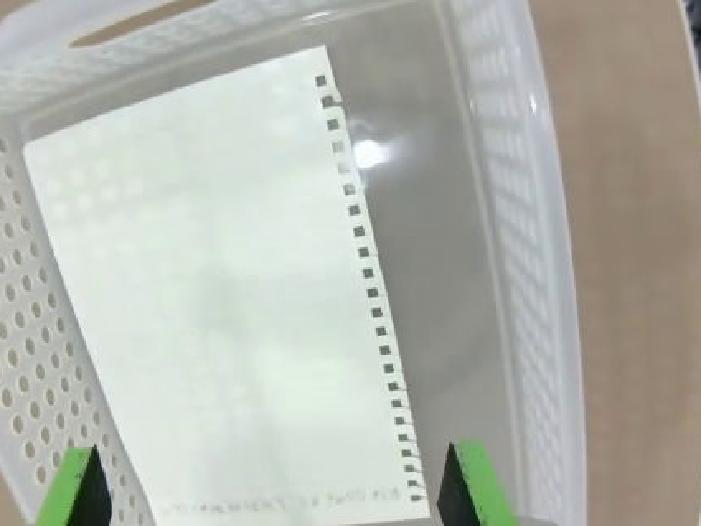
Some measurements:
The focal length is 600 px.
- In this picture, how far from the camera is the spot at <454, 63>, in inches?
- It's about 8.4 inches away.
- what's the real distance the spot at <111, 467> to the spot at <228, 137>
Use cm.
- approx 16.5 centimeters
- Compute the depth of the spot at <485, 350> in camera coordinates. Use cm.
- The spot at <485, 350> sits about 24.3 centimeters away.
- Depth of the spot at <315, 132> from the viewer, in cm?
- The spot at <315, 132> sits about 22.4 centimeters away.
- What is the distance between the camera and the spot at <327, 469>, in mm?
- Roughly 263 millimeters.
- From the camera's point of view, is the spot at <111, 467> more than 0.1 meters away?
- yes
